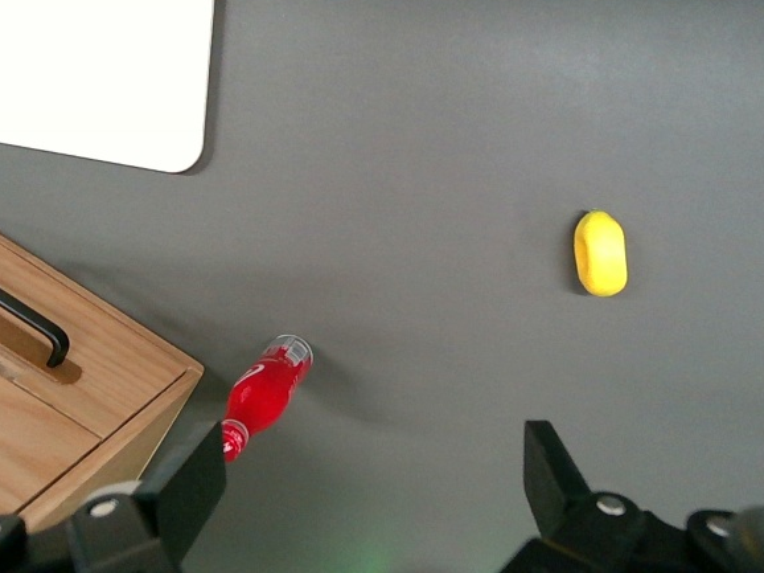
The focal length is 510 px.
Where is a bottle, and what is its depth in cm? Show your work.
Position in the image: (259, 395)
Edge pixels: (239, 378), (280, 414)
Size in pixels = √((280 - 239)² + (414 - 378)²) = 55 px
Real size ≈ 5.0 cm
Depth = focal length · real size / size in pixels = 510 · 5.0 / 55 = 46.4 cm
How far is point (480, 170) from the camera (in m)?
0.52
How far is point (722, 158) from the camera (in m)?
0.50
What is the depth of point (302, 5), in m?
0.49
